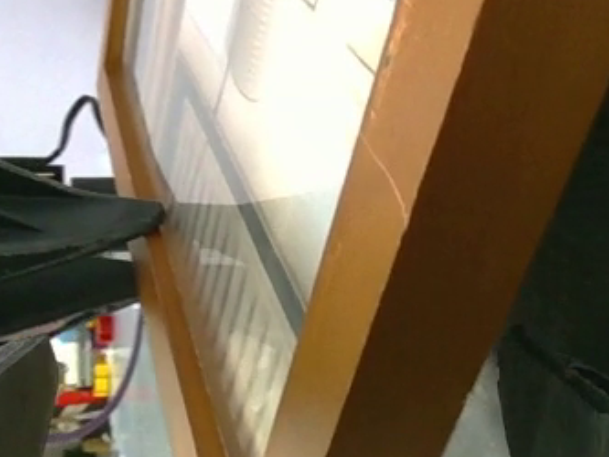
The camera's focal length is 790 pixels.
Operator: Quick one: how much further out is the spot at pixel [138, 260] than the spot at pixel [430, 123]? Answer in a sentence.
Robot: The camera's distance to the spot at pixel [138, 260] is greater than its distance to the spot at pixel [430, 123] by 17.6cm.
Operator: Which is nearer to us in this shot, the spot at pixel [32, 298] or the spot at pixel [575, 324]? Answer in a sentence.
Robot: Between the spot at pixel [575, 324] and the spot at pixel [32, 298], the nearer to the camera turns out to be the spot at pixel [575, 324].
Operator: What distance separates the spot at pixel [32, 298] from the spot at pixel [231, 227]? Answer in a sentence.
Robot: The spot at pixel [32, 298] and the spot at pixel [231, 227] sit about 9.1cm from each other.
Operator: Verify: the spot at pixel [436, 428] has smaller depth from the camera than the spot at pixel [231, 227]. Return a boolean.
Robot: true
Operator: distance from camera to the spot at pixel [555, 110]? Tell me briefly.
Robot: The depth at the spot at pixel [555, 110] is 9.7cm.
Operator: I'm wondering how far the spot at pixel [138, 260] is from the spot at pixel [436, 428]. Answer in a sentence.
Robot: The spot at pixel [436, 428] and the spot at pixel [138, 260] are 17.6cm apart.
